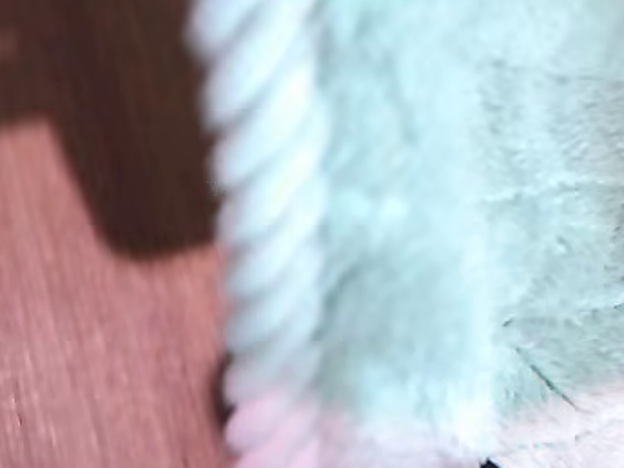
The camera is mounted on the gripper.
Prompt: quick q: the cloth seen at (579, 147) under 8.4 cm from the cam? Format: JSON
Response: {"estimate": false}

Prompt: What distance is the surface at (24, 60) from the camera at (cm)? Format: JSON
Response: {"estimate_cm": 15.2}

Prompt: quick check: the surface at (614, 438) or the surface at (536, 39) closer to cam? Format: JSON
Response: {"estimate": "surface at (614, 438)"}

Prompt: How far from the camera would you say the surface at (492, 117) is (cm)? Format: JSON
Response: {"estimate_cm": 15.4}

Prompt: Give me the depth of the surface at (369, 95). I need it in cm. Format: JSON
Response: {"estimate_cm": 13.9}

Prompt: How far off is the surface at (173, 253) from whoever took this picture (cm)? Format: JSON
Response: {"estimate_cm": 14.4}

